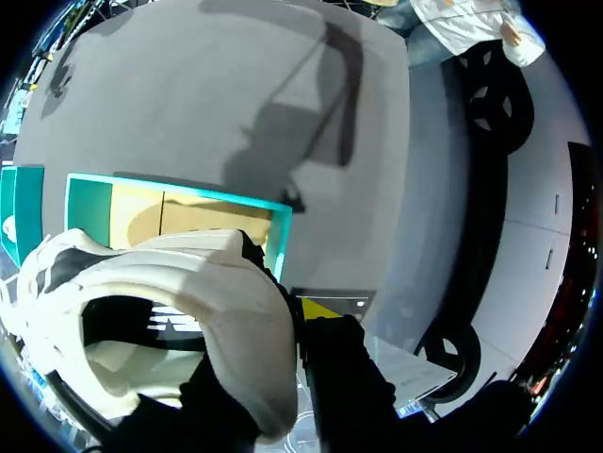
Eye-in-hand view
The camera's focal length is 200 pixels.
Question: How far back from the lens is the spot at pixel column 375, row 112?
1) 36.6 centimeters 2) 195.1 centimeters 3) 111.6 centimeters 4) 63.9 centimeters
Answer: 1

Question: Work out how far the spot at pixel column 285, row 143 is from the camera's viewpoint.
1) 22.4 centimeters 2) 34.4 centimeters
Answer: 2

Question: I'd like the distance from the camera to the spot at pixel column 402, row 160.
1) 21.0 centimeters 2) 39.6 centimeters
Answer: 2

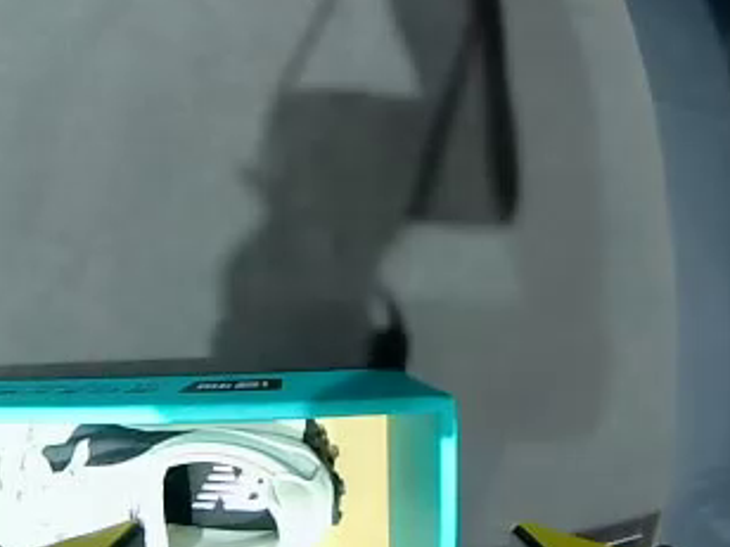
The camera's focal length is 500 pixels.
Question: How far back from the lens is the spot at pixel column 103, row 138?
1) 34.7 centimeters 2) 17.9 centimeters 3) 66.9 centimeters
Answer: 1

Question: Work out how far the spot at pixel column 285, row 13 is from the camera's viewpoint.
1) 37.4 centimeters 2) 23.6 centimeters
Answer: 1

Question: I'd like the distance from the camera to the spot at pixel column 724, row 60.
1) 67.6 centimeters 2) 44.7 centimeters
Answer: 2

